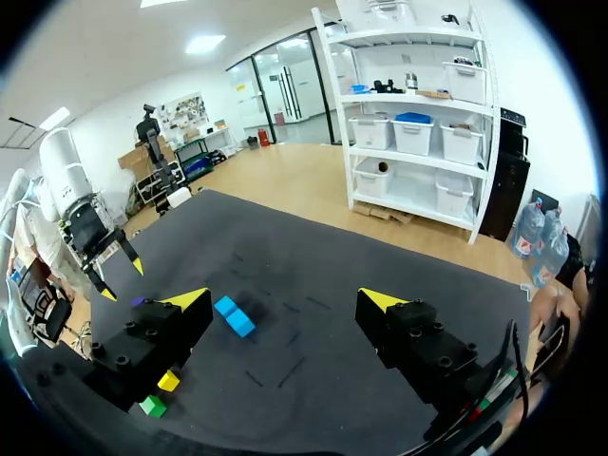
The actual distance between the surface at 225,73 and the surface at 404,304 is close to 5.14 metres.
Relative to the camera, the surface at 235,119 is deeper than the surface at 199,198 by 3.32 metres.
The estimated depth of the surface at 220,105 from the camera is 3.80 metres.
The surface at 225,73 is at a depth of 3.54 metres.
